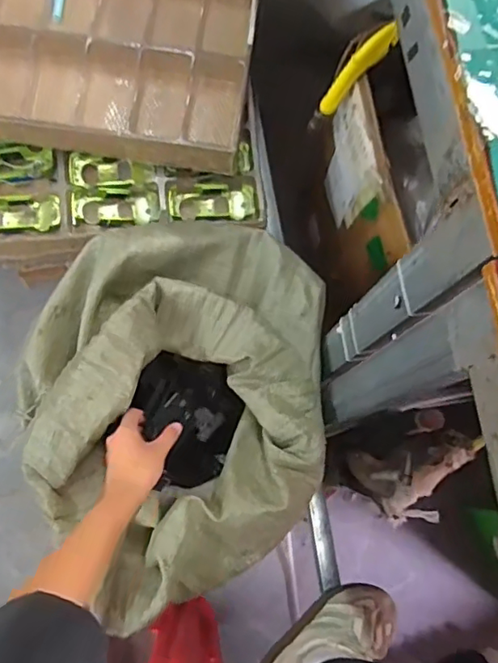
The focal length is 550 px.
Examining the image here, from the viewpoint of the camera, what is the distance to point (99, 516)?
482 mm

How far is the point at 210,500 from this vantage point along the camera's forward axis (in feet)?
2.110

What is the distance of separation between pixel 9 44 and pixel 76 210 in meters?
0.263

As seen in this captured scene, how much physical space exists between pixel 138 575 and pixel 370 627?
33.6cm

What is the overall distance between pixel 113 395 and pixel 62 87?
1.754 ft

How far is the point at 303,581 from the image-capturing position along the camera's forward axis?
39.53 inches

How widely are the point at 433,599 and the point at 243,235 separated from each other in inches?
31.18

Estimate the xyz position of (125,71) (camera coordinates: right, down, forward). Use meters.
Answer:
(-0.193, -0.395, 0.872)

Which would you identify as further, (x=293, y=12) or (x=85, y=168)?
(x=293, y=12)

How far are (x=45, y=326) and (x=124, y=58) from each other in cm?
46.0

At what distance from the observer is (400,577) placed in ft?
3.414

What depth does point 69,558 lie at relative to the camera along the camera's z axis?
43.3 cm

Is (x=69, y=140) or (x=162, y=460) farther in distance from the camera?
(x=69, y=140)

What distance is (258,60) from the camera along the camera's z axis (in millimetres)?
1186

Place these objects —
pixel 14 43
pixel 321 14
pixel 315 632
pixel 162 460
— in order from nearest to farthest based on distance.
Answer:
pixel 162 460
pixel 315 632
pixel 14 43
pixel 321 14

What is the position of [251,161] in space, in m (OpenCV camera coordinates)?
(-0.001, -0.265, 0.904)

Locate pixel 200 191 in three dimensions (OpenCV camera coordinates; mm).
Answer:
(-81, -216, 889)

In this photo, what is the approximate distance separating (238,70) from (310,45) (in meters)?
0.341

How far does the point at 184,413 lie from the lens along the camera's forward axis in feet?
2.112

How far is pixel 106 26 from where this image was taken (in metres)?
0.889

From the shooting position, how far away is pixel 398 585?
1036 millimetres

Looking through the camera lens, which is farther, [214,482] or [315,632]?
[315,632]

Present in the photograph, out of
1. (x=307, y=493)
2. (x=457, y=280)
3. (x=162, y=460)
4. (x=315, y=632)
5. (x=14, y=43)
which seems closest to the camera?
(x=457, y=280)
